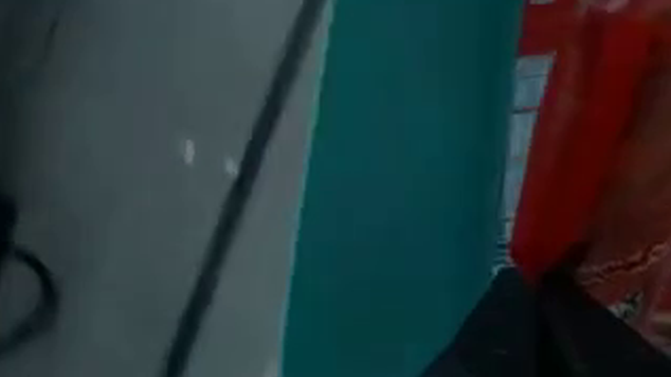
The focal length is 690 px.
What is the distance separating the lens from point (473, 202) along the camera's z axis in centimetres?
29.7

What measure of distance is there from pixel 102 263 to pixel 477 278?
1665mm

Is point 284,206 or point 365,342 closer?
point 365,342

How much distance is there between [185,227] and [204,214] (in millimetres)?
65

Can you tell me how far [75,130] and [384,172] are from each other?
6.225ft

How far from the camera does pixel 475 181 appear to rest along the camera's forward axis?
0.298 m

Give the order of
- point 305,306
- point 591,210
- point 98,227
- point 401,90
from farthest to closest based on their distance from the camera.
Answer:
1. point 98,227
2. point 401,90
3. point 305,306
4. point 591,210

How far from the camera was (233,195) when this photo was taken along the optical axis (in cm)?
158.0

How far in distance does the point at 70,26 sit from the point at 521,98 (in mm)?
2046

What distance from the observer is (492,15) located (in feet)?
0.993

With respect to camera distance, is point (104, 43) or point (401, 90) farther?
point (104, 43)

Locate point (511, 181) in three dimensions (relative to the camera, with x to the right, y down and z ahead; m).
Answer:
(0.079, -0.003, 0.301)

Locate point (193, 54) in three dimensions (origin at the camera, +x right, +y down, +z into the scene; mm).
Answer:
(-329, -325, 1759)

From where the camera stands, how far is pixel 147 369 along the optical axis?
5.440 ft

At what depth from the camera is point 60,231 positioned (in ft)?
6.472

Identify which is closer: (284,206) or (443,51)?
(443,51)

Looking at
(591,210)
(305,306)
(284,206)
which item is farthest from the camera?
(284,206)

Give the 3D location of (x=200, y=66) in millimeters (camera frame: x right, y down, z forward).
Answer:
(-311, -291, 1738)

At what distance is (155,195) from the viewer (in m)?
1.752

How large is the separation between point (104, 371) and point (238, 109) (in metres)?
0.701

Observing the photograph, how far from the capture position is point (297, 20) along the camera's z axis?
155.1 centimetres

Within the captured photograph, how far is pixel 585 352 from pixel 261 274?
1429 millimetres

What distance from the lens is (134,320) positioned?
1.717 metres
